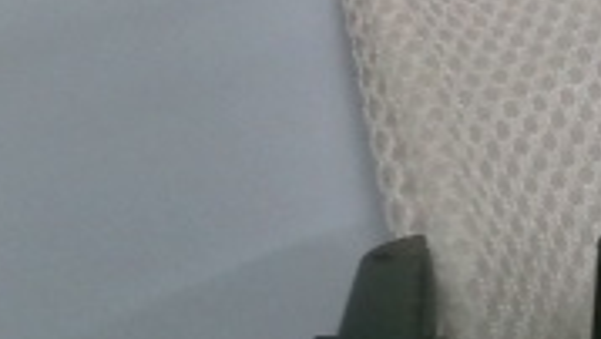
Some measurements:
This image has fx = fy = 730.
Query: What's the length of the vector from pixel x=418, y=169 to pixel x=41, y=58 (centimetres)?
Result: 7.9
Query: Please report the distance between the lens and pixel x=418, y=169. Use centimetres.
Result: 12.1
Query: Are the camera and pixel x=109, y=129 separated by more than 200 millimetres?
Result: Nope.
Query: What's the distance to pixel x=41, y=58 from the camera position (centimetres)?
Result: 15.5
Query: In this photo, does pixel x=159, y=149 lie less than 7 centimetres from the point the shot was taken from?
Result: Nope.
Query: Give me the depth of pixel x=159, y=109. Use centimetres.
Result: 15.2
